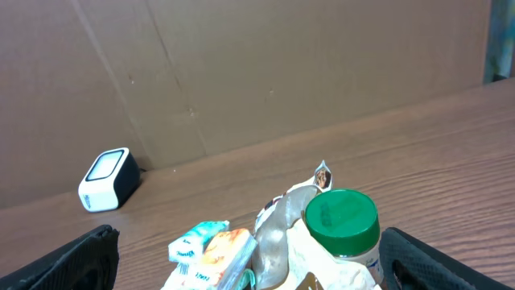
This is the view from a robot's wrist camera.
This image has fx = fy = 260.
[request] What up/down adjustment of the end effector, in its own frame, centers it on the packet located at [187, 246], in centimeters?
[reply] down: 16.9 centimeters
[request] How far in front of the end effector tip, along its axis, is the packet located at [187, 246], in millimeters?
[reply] 159 millimeters
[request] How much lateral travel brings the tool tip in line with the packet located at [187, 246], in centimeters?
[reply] left: 8.2 centimeters
